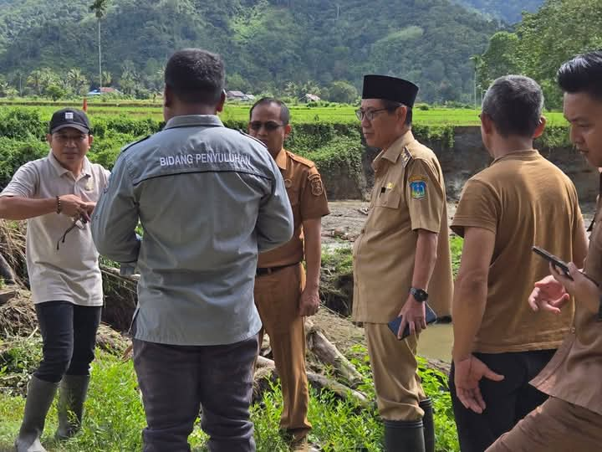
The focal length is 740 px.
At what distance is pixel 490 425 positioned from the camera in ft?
8.96

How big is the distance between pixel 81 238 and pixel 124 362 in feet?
6.09

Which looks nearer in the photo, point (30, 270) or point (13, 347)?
point (30, 270)

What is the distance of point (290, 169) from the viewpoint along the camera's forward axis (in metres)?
4.21

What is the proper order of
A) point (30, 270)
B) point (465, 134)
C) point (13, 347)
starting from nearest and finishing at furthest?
point (30, 270), point (13, 347), point (465, 134)

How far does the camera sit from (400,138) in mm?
3688

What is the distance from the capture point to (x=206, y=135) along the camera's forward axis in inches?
106

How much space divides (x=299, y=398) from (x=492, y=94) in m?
2.12

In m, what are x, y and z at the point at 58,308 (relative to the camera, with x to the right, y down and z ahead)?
(-1.27, 0.43, 3.85)

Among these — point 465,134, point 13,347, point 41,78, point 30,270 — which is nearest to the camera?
point 30,270

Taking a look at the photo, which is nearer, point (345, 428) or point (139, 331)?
point (139, 331)

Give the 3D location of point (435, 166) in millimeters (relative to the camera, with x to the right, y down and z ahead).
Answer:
(647, -284, 3553)

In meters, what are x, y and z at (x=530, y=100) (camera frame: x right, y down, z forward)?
(0.85, -0.47, 2.72)

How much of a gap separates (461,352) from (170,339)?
42.0 inches

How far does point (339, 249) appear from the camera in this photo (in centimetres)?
1422

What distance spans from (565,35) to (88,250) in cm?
2911

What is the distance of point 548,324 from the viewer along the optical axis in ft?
9.21

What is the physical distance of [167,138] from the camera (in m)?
2.67

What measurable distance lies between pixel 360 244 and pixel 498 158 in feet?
3.50

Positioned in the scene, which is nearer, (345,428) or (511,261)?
(511,261)

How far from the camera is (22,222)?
827 cm

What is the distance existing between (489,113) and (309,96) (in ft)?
222

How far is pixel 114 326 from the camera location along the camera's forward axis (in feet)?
28.8
